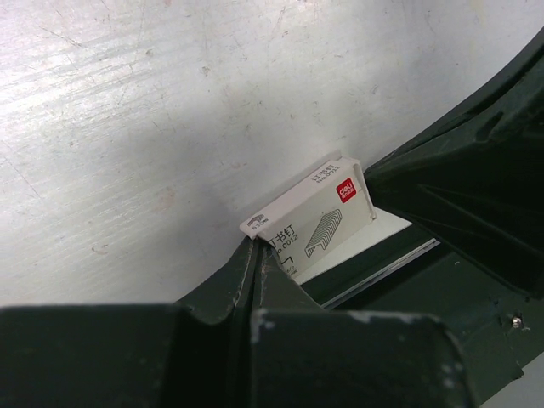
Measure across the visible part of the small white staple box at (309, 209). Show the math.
Real span: about 3.2 cm
Opposite edges: (293, 187), (336, 246)
Apparent span = sqrt((336 - 293)^2 + (246 - 187)^2) = 73 px
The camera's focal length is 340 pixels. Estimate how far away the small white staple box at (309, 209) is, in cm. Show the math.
Depth = focal length * real span / apparent span = 340 * 3.2 / 73 = 14.9 cm
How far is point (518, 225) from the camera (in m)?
0.106
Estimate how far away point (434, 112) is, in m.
0.170
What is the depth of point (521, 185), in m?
0.099
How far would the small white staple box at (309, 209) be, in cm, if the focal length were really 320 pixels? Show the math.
Depth = focal length * real span / apparent span = 320 * 3.2 / 73 = 14.0 cm
